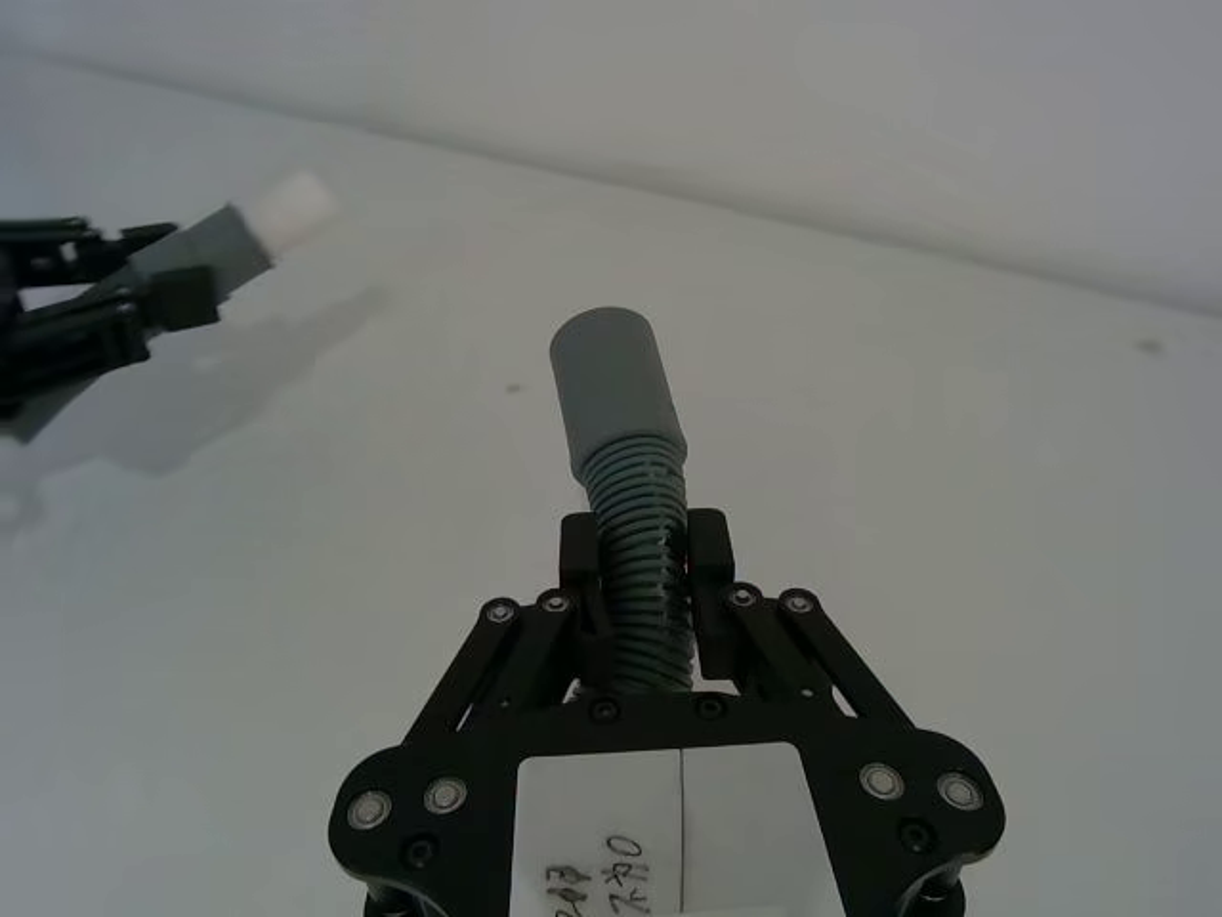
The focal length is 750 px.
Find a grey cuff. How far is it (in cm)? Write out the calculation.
Pixel: (608, 392)
Edges: (559, 400), (665, 377)
Size in pixels = sqrt((665 - 559)^2 + (400 - 377)^2) = 108 px
Real size ≈ 2.7 cm
Depth = focal length * real size / size in pixels = 750 * 2.7 / 108 = 18.8 cm
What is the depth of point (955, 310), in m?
0.310
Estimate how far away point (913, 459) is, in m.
0.268
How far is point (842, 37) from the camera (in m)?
0.315
